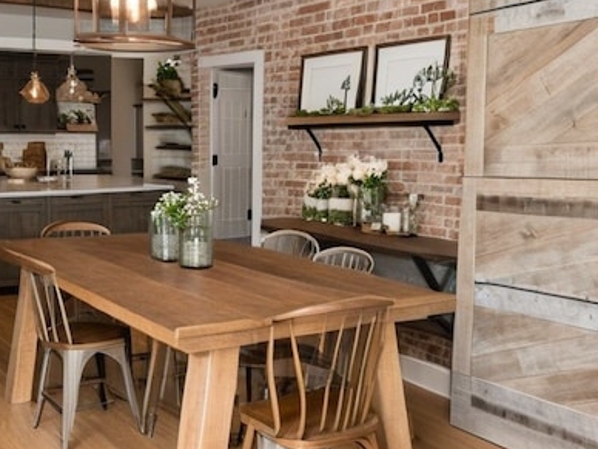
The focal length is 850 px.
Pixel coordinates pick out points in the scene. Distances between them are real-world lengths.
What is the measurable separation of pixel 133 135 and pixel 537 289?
822cm

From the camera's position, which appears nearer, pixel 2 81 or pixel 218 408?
pixel 218 408

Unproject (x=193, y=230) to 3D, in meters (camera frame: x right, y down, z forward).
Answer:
(-0.47, 0.03, 3.78)

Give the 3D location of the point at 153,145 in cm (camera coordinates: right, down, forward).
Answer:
(-174, -94, 1009)

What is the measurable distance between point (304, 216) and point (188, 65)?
14.0 feet

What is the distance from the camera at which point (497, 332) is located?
4016 millimetres

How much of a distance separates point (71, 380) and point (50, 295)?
390mm

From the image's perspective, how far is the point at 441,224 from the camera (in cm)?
503

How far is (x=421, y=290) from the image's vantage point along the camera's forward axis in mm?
3394

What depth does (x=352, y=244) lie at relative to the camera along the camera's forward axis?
4961mm

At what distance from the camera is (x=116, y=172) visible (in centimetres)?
1113

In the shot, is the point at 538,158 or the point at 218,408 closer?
the point at 218,408

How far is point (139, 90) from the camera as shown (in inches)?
431

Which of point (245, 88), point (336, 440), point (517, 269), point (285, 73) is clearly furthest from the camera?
point (245, 88)

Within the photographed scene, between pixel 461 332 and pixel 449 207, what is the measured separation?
101 centimetres

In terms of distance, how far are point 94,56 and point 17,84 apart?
3.80ft

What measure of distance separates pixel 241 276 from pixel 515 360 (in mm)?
1340

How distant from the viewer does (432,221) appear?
200 inches

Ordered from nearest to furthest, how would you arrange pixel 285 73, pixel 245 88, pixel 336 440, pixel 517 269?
pixel 336 440 < pixel 517 269 < pixel 285 73 < pixel 245 88

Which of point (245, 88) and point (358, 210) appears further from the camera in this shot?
point (245, 88)

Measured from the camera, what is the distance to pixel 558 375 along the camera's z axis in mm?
3731

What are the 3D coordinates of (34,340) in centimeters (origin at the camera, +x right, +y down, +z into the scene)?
(-139, 61, 438)

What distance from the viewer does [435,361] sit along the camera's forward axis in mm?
5047
